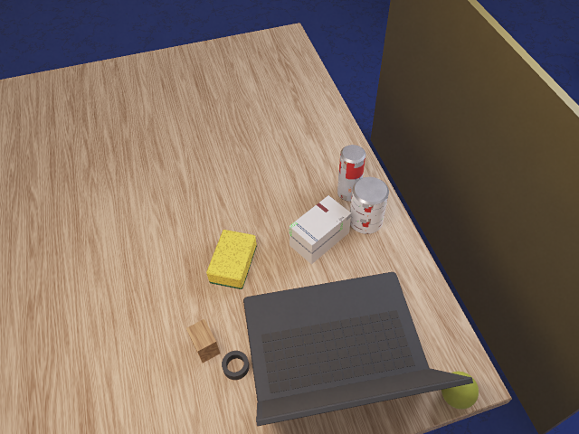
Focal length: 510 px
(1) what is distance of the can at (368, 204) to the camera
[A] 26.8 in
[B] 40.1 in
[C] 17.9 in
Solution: [B] 40.1 in
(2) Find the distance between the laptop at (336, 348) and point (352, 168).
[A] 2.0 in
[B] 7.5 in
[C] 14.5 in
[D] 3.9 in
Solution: [C] 14.5 in
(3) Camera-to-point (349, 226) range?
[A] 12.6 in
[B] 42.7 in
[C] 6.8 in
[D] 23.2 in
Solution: [B] 42.7 in
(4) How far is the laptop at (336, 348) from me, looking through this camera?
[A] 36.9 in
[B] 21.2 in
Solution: [A] 36.9 in
